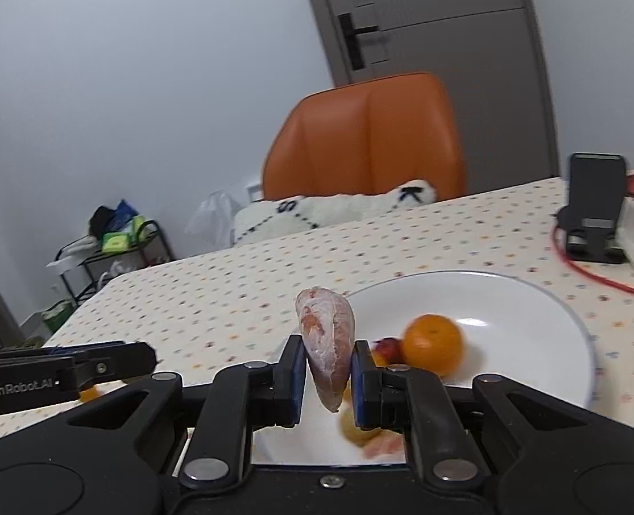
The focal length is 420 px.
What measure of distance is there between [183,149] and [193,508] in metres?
1.958

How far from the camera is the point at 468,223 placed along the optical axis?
0.460m

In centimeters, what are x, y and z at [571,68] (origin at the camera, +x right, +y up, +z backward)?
(90.6, 67.3, -121.0)

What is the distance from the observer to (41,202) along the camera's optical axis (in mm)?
2070

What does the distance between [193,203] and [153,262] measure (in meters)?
0.350

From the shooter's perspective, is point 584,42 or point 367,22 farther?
point 367,22

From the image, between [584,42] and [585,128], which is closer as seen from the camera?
[584,42]

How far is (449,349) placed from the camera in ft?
0.832

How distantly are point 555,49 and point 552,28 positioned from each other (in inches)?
3.45

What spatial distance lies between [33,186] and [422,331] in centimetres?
249.9

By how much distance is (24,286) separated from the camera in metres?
2.381

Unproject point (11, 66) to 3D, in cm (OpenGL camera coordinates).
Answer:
(-170.3, 103.0, -171.5)

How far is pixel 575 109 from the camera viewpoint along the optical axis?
128.9 cm

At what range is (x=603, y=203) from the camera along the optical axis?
1.095 ft

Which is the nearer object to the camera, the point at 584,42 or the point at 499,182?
the point at 584,42

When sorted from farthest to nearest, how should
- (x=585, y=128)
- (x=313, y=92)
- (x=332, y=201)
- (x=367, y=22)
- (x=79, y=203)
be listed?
1. (x=79, y=203)
2. (x=313, y=92)
3. (x=367, y=22)
4. (x=585, y=128)
5. (x=332, y=201)

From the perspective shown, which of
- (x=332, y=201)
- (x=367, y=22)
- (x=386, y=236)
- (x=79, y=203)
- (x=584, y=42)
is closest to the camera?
(x=386, y=236)

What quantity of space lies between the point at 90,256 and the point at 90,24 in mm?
1154

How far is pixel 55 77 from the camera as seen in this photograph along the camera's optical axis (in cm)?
173.0

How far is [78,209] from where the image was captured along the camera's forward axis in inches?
80.91

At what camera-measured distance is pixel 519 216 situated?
0.446 meters

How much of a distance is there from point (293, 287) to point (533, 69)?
5.184 feet

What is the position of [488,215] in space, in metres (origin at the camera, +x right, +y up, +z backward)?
(0.201, 0.049, -0.469)
